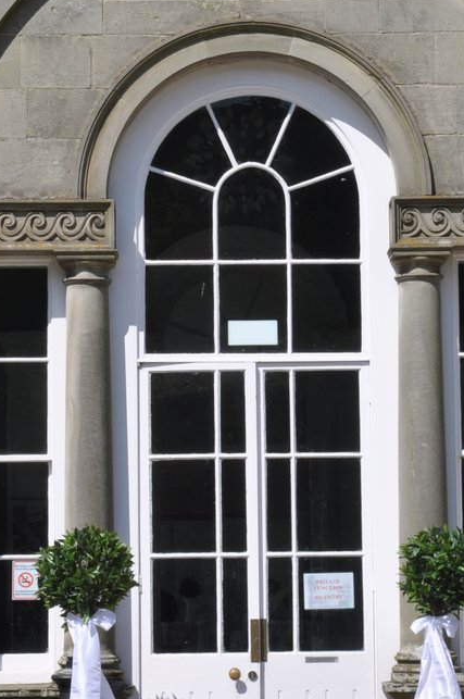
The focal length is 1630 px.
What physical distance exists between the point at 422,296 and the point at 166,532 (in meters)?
2.33

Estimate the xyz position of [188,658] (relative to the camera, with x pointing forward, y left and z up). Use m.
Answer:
(10.81, 0.29, -2.05)

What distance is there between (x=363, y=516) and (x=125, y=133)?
3060mm

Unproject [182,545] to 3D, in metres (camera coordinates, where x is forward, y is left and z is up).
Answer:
(10.95, 0.34, -1.31)

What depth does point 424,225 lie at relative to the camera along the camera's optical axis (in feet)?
35.9

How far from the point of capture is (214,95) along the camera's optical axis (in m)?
11.3

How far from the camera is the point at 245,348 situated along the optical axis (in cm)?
1109

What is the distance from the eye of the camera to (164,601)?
1089cm

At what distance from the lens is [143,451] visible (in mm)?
10994

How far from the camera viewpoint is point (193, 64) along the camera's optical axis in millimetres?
11091

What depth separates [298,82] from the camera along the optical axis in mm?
11256

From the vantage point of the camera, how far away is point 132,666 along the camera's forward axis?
1080 cm

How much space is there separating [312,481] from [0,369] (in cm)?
224

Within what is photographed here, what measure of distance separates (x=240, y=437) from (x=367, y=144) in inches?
86.4

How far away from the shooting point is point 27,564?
10.9 meters

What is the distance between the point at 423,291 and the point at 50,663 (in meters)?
3.51

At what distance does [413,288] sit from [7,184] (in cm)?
282

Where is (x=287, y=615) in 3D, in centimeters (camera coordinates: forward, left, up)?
(1086, -37, -177)
